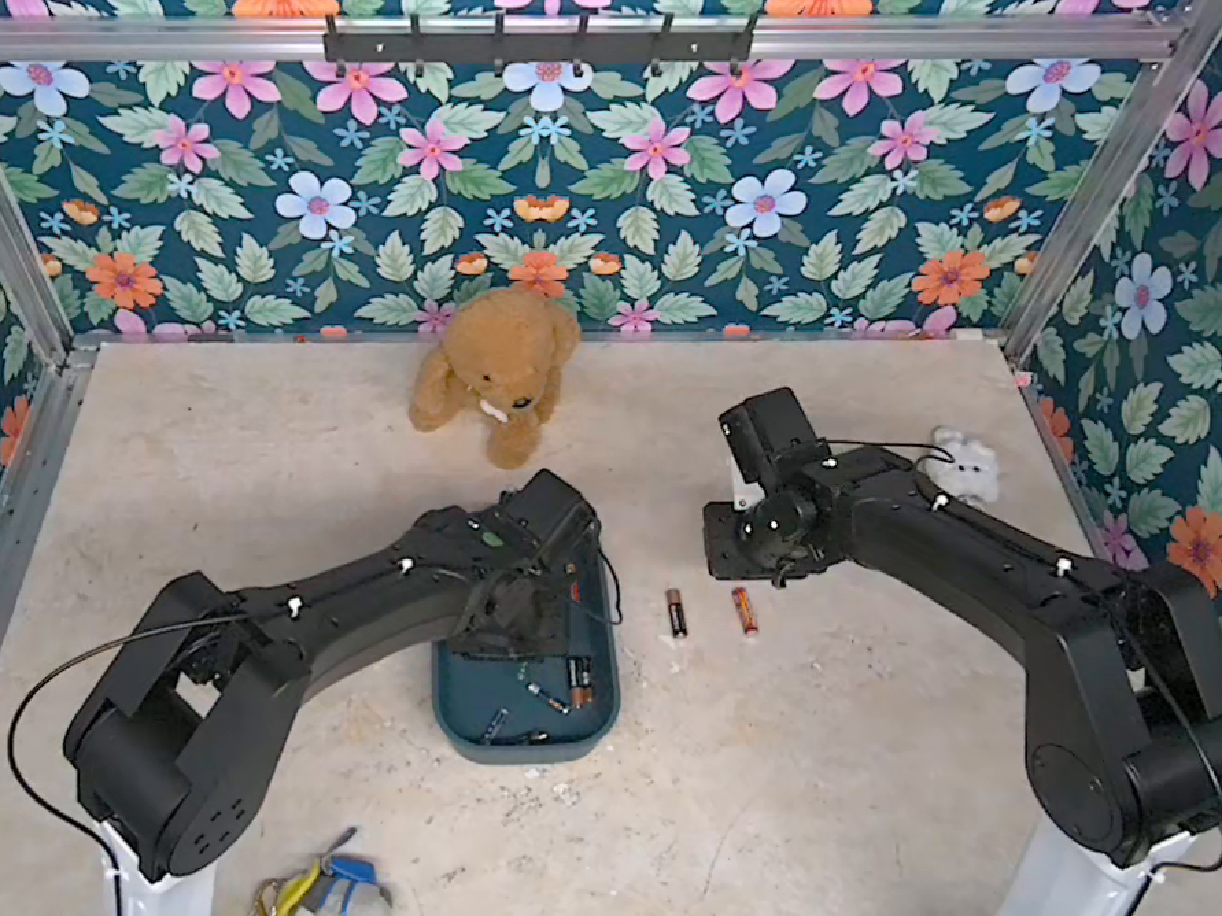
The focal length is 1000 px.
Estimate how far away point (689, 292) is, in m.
1.221
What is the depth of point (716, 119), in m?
1.045
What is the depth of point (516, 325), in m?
0.976
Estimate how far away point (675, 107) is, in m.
1.031
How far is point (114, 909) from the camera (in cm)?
57.7
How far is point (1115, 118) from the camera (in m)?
1.029
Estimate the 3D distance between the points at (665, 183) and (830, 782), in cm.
63.0
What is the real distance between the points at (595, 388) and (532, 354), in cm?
22.7
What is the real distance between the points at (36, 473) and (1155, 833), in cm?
107.5
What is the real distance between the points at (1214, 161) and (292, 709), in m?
0.978
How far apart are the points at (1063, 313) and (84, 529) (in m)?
1.141
